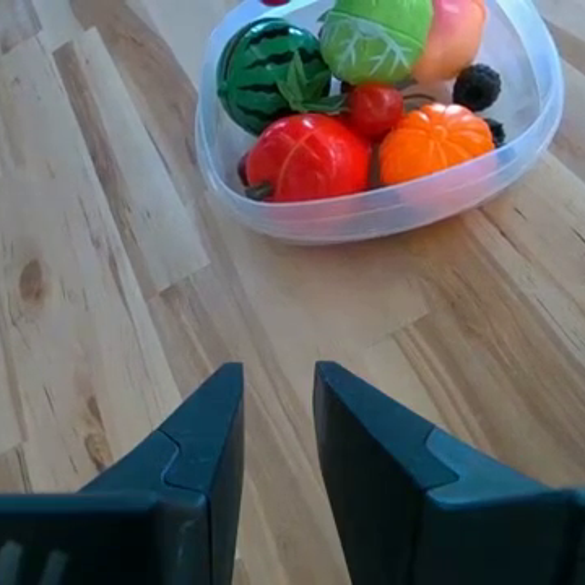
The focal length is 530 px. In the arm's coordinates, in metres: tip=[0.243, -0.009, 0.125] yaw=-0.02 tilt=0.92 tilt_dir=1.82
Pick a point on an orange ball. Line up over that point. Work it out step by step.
Orange ball: at (439, 137)
Where the gripper would land: (368, 492)
Offset right in the picture ≈ 0.058 m
Offset up in the picture ≈ 0.155 m
Picture right, in the arm's axes = (cos(yaw), sin(yaw)) = (cos(-0.02), sin(-0.02)) = (1.000, -0.020)
Picture up, in the arm's axes = (-sin(yaw), cos(yaw)) = (0.020, 1.000)
Move = offset right × picture right + offset up × picture up = 0.058 × (1.000, -0.020) + 0.155 × (0.020, 1.000) = (0.061, 0.154) m
Goal = tip + move = (0.243, -0.009) + (0.061, 0.154) = (0.304, 0.145) m
Distance to move = √(0.061² + 0.154²) = 0.166 m
Already lined up (within 0.02 m)? 0.166 ≥ 0.02, so no
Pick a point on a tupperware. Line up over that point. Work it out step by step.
Tupperware: at (389, 210)
Where the gripper would land: (368, 492)
Offset right in the picture ≈ 0.030 m
Offset up in the picture ≈ 0.122 m
Picture right, in the arm's axes = (cos(yaw), sin(yaw)) = (cos(-0.02), sin(-0.02)) = (1.000, -0.020)
Picture up, in the arm's axes = (-sin(yaw), cos(yaw)) = (0.020, 1.000)
Move = offset right × picture right + offset up × picture up = 0.030 × (1.000, -0.020) + 0.122 × (0.020, 1.000) = (0.032, 0.121) m
Goal = tip + move = (0.243, -0.009) + (0.032, 0.121) = (0.275, 0.112) m
Distance to move = √(0.032² + 0.121²) = 0.125 m
Already lined up (within 0.02 m)? 0.125 ≥ 0.02, so no
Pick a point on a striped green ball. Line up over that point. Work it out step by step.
Striped green ball: at (268, 43)
Where the gripper would land: (368, 492)
Offset right in the picture ≈ -0.016 m
Offset up in the picture ≈ 0.220 m
Picture right, in the arm's axes = (cos(yaw), sin(yaw)) = (cos(-0.02), sin(-0.02)) = (1.000, -0.020)
Picture up, in the arm's axes = (-sin(yaw), cos(yaw)) = (0.020, 1.000)
Move = offset right × picture right + offset up × picture up = -0.016 × (1.000, -0.020) + 0.220 × (0.020, 1.000) = (-0.012, 0.220) m
Goal = tip + move = (0.243, -0.009) + (-0.012, 0.220) = (0.231, 0.211) m
Distance to move = √((-0.012)² + 0.220²) = 0.220 m
Already lined up (within 0.02 m)? 0.220 ≥ 0.02, so no
